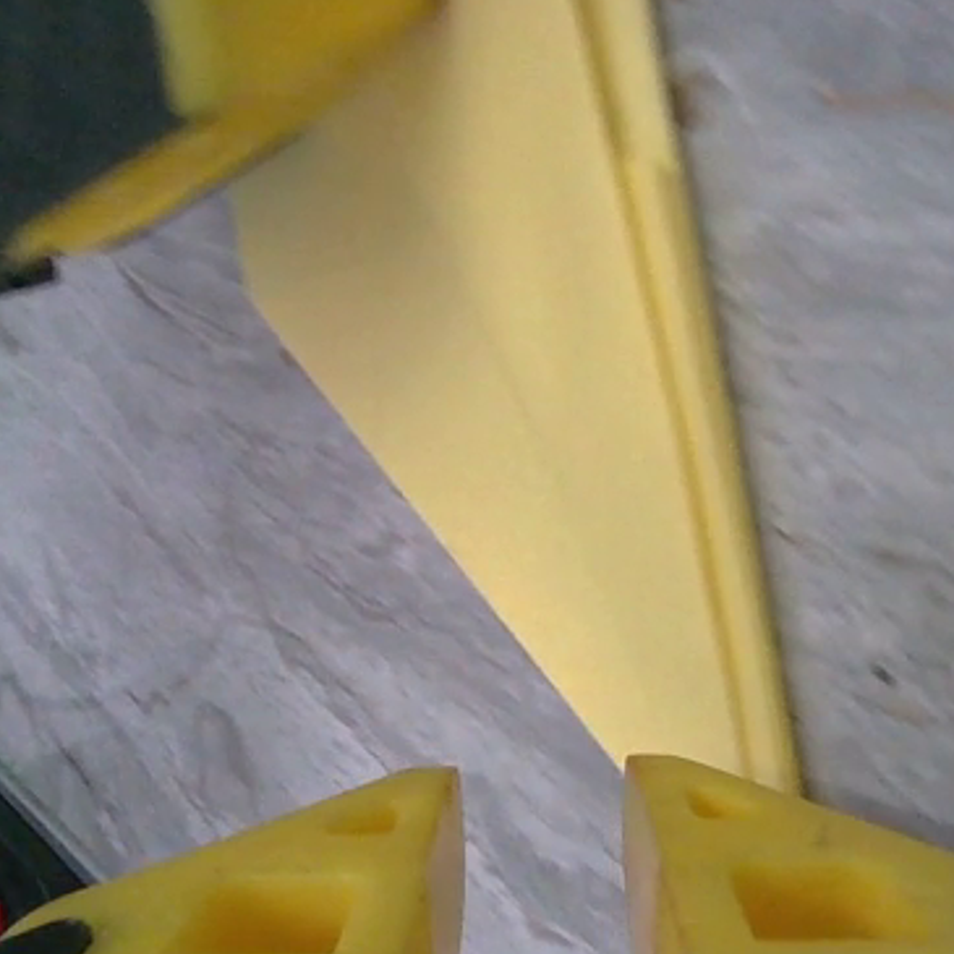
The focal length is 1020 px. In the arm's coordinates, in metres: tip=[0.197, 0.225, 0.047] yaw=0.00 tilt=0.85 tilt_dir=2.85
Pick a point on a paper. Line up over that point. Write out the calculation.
Paper: at (479, 317)
Where the gripper would land: (755, 692)
Offset right in the picture ~ -0.044 m
Offset up in the picture ~ 0.039 m
Picture right, in the arm's axes = (cos(yaw), sin(yaw)) = (cos(0.00), sin(0.00)) = (1.000, 0.000)
Picture up, in the arm's axes = (-sin(yaw), cos(yaw)) = (0.000, 1.000)
Move = offset right * picture right + offset up * picture up = -0.044 * (1.000, 0.000) + 0.039 * (0.000, 1.000) = (-0.044, 0.039) m
Target = tip + move = (0.197, 0.225) + (-0.044, 0.039) = (0.153, 0.264) m
Distance to move = sqrt((-0.044)**2 + 0.039**2) = 0.059 m
Lined up to begin with (within 0.02 m)? 0.059 >= 0.02, so no
